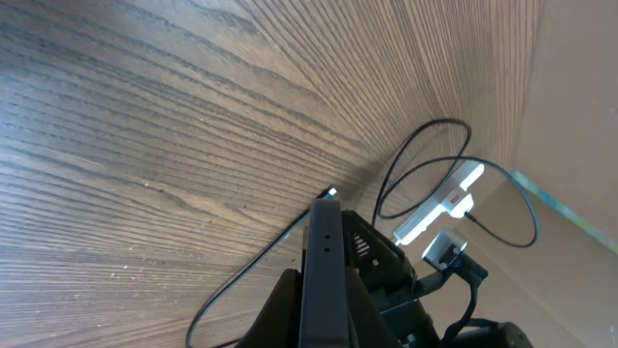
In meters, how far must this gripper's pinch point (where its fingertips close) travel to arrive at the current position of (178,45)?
0.142

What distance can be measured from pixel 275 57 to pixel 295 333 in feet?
0.583

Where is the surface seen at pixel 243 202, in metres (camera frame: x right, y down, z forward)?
(-0.060, 0.025, 0.284)

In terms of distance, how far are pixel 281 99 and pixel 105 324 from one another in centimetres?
26.2

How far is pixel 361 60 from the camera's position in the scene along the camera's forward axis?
0.825ft

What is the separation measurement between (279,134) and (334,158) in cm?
8.6

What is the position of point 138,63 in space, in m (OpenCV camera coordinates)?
(-0.088, -0.057, 0.160)

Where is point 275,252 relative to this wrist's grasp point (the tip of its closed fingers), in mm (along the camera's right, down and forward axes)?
(-41, 62, 289)

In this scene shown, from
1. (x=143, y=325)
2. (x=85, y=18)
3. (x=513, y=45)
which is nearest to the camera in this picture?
(x=85, y=18)

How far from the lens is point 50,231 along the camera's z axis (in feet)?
0.634

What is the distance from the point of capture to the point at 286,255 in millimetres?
409

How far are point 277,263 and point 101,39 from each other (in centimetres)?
32.4

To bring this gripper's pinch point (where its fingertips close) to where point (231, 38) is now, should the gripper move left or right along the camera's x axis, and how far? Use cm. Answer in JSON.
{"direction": "left", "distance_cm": 4.4}

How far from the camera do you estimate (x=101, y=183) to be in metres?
0.192

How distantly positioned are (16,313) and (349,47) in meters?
0.307

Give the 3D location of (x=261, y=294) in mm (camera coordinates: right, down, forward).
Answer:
(-69, 170, 446)

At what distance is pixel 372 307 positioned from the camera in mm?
68

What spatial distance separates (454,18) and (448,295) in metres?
0.852

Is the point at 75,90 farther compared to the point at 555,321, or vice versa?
the point at 555,321

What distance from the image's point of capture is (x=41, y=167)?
16.6 cm

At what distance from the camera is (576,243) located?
0.803 m

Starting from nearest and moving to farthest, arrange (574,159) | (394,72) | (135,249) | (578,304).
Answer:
(135,249) < (394,72) < (574,159) < (578,304)

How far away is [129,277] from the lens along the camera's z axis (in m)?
0.263

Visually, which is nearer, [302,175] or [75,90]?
[75,90]

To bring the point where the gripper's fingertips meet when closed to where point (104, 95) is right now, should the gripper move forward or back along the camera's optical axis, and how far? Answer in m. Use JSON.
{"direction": "forward", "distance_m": 0.065}

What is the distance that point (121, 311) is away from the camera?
28.7 centimetres

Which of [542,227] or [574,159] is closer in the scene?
[574,159]
